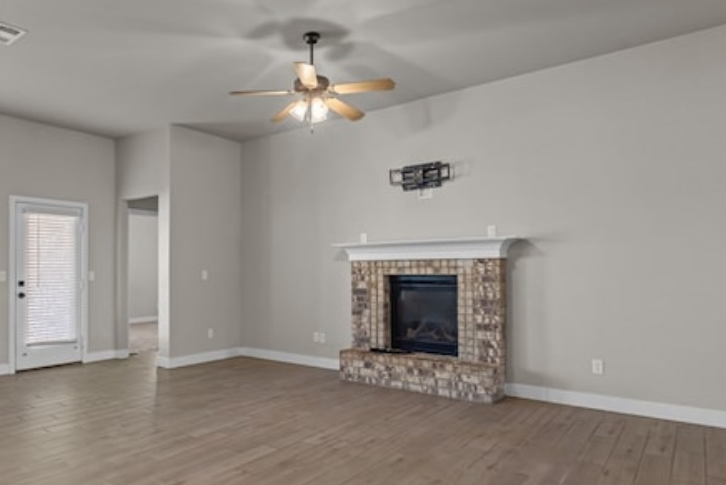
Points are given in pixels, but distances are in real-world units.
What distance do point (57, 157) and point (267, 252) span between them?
9.80ft

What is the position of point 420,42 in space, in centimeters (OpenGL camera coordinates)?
(44, 163, -428)

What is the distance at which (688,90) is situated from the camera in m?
4.44

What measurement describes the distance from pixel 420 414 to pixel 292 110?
2.75 m

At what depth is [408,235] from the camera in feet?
18.8

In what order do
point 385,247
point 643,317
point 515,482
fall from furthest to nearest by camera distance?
point 385,247, point 643,317, point 515,482

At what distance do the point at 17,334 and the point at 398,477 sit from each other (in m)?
5.06

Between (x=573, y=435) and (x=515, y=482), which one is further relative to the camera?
(x=573, y=435)

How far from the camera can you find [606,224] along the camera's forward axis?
4712 mm

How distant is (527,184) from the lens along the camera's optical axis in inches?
201

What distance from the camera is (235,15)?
143 inches

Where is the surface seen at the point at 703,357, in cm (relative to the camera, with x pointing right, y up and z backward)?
(262, -90, -429)

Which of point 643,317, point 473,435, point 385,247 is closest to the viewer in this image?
point 473,435

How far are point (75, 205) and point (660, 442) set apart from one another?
6642 millimetres

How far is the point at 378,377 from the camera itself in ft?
17.5

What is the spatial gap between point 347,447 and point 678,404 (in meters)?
2.75

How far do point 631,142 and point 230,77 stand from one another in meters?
3.61

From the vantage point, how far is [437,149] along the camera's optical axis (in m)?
5.60

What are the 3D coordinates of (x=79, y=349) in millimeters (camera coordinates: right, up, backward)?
(-3752, -1409, -6221)

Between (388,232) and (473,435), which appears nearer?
(473,435)

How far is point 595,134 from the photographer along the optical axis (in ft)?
15.7

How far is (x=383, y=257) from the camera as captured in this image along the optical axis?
5660 mm

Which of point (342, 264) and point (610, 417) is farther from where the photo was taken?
point (342, 264)
